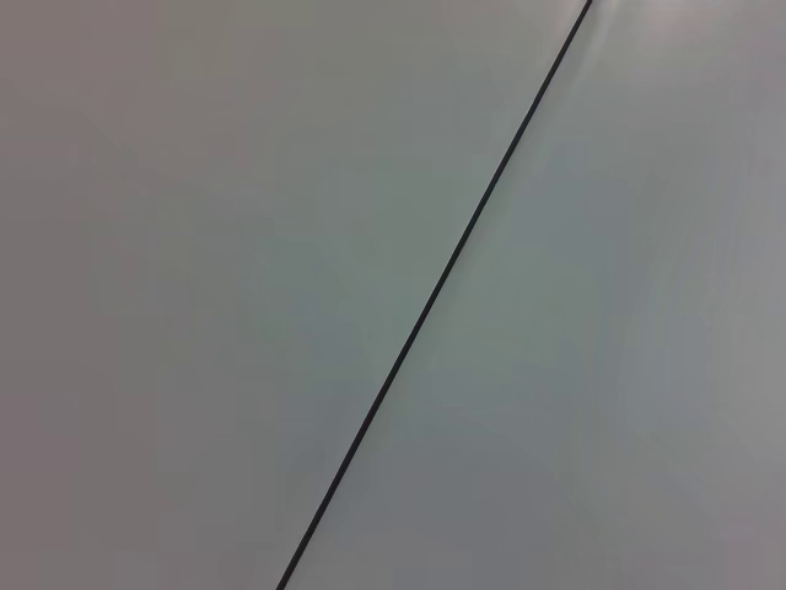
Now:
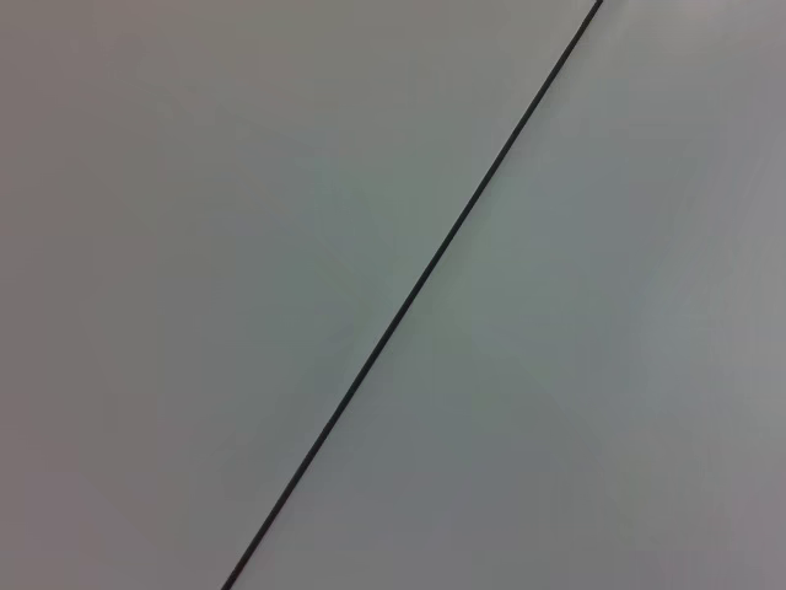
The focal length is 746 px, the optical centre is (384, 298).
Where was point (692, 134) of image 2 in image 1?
[647, 195]
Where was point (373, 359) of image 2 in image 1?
[362, 435]
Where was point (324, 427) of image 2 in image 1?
[318, 506]
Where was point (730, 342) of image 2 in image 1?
[702, 391]
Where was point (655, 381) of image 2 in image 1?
[634, 435]
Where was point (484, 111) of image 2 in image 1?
[450, 188]
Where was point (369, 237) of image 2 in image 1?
[349, 317]
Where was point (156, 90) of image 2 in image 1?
[137, 196]
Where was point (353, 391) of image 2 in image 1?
[343, 468]
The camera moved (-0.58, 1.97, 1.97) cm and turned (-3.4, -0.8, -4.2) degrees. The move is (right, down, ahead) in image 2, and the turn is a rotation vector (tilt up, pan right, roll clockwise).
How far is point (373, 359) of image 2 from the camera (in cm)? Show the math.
Same point in image 1: (362, 435)
Lens distortion: small
With the camera's turn undone = (362, 435) rotated by (3.4, 0.8, 4.2) degrees = (364, 388)
Disparity in y = 388 - 359 = 29 px
Pixels from centre = 388 - 298 = 90 px
Depth = (focal length * move down - pixels from centre * move ahead) / disparity = (746 * 1.97 - 90 * 1.97) / 29 = (1469.62 - 177.3) / 29 = 1292.32 / 29 = 44.6 cm
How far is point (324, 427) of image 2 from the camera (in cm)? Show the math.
Same point in image 1: (318, 506)
Lens distortion: small
With the camera's turn undone = (318, 506) rotated by (3.4, 0.8, 4.2) degrees = (316, 454)
Disparity in y = 454 - 427 = 27 px
Pixels from centre = 454 - 298 = 156 px
Depth = (focal length * move down - pixels from centre * move ahead) / disparity = (746 * 1.97 - 156 * 1.97) / 27 = (1469.62 - 307.32) / 27 = 1162.3 / 27 = 43.0 cm
